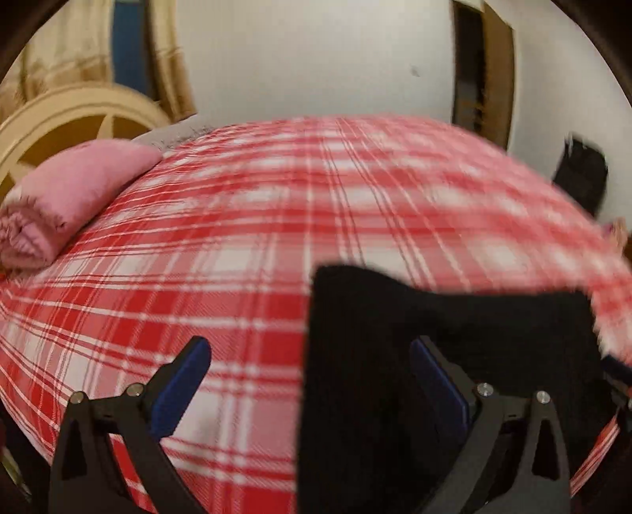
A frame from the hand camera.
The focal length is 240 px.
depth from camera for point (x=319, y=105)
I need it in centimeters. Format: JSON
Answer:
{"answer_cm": 160.5}
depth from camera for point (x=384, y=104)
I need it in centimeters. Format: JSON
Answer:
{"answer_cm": 167.8}
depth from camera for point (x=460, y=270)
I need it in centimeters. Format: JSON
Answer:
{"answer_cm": 23.0}
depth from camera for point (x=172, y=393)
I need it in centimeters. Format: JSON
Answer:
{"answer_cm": 7.1}
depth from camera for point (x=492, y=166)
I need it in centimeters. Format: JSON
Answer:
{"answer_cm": 52.1}
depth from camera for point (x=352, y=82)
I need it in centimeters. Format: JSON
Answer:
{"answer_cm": 152.7}
